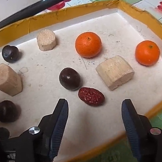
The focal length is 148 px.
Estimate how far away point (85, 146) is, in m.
0.138
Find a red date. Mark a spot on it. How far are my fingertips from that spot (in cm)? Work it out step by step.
Where the fingertips would meet: pixel (94, 105), depth ≈ 12.9 cm
Red date: pixel (91, 96), depth ≈ 16.0 cm
Forward = object depth − fingertip depth = 16.0 − 12.9 = 3.1 cm
Right of the fingertips ≈ -0.3 cm
Down from the fingertips ≈ -0.1 cm
Straight-line distance = √(forward² + right² + down²) = √(3.1² + (-0.3)² + (-0.1)²) = 3.1 cm
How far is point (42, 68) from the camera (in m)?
0.193
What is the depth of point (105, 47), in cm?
21.8
